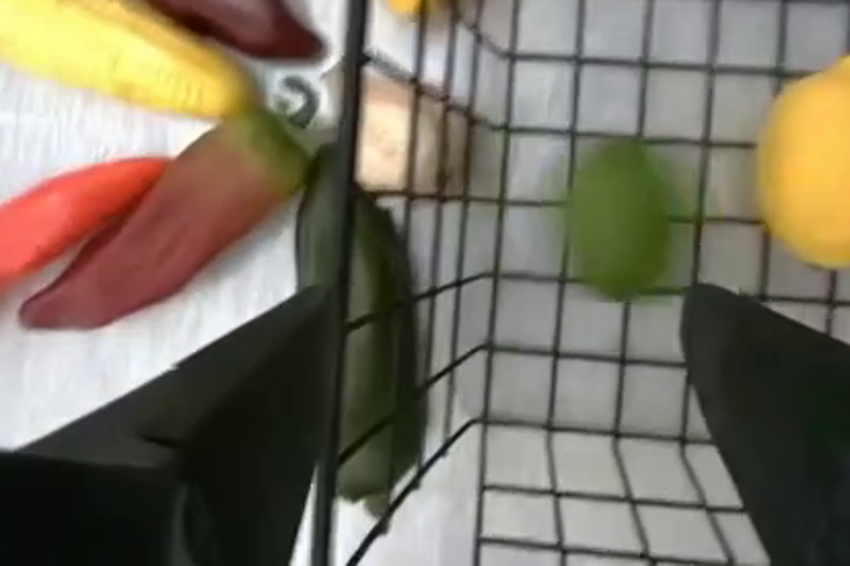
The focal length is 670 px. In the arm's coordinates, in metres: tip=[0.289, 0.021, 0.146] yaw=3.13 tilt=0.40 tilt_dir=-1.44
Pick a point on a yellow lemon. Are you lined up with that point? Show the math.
Yellow lemon: pixel (840, 161)
Where the gripper would land: (499, 269)
Gap right in the picture ~ 0.102 m
Gap up in the picture ~ 0.035 m
Picture right, in the arm's axes = (cos(yaw), sin(yaw)) = (cos(3.13), sin(3.13)) = (-1.000, 0.012)
Picture up, in the arm's axes = (-sin(yaw), cos(yaw)) = (-0.012, -1.000)
Move = gap right * picture right + gap up * picture up = 0.102 * (-1.000, 0.012) + 0.035 * (-0.012, -1.000) = (-0.102, -0.034) m
Target = tip + move = (0.289, 0.021) + (-0.102, -0.034) = (0.187, -0.013) m
Distance to move = sqrt((-0.102)**2 + (-0.034)**2) = 0.108 m
Lined up (within 0.02 m)? 0.108 >= 0.02, so no
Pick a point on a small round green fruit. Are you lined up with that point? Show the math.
Small round green fruit: pixel (620, 217)
Where the gripper would land: (499, 269)
Gap right in the picture ~ 0.043 m
Gap up in the picture ~ 0.019 m
Picture right, in the arm's axes = (cos(yaw), sin(yaw)) = (cos(3.13), sin(3.13)) = (-1.000, 0.012)
Picture up, in the arm's axes = (-sin(yaw), cos(yaw)) = (-0.012, -1.000)
Move = gap right * picture right + gap up * picture up = 0.043 * (-1.000, 0.012) + 0.019 * (-0.012, -1.000) = (-0.043, -0.018) m
Target = tip + move = (0.289, 0.021) + (-0.043, -0.018) = (0.246, 0.003) m
Distance to move = sqrt((-0.043)**2 + (-0.018)**2) = 0.047 m
Lined up (within 0.02 m)? 0.047 >= 0.02, so no
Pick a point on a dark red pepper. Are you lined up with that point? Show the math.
Dark red pepper: pixel (165, 223)
Where the gripper would land: (499, 269)
Gap right in the picture ~ -0.118 m
Gap up in the picture ~ 0.018 m
Picture right, in the arm's axes = (cos(yaw), sin(yaw)) = (cos(3.13), sin(3.13)) = (-1.000, 0.012)
Picture up, in the arm's axes = (-sin(yaw), cos(yaw)) = (-0.012, -1.000)
Move = gap right * picture right + gap up * picture up = -0.118 * (-1.000, 0.012) + 0.018 * (-0.012, -1.000) = (0.118, -0.019) m
Target = tip + move = (0.289, 0.021) + (0.118, -0.019) = (0.407, 0.002) m
Distance to move = sqrt(0.118**2 + (-0.019)**2) = 0.120 m
Lined up (within 0.02 m)? 0.120 >= 0.02, so no
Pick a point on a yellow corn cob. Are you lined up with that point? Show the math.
Yellow corn cob: pixel (73, 25)
Where the gripper would land: (499, 269)
Gap right in the picture ~ -0.151 m
Gap up in the picture ~ 0.087 m
Picture right, in the arm's axes = (cos(yaw), sin(yaw)) = (cos(3.13), sin(3.13)) = (-1.000, 0.012)
Picture up, in the arm's axes = (-sin(yaw), cos(yaw)) = (-0.012, -1.000)
Move = gap right * picture right + gap up * picture up = -0.151 * (-1.000, 0.012) + 0.087 * (-0.012, -1.000) = (0.150, -0.089) m
Target = tip + move = (0.289, 0.021) + (0.150, -0.089) = (0.439, -0.068) m
Distance to move = sqrt(0.150**2 + (-0.089)**2) = 0.174 m
Lined up (within 0.02 m)? 0.174 >= 0.02, so no
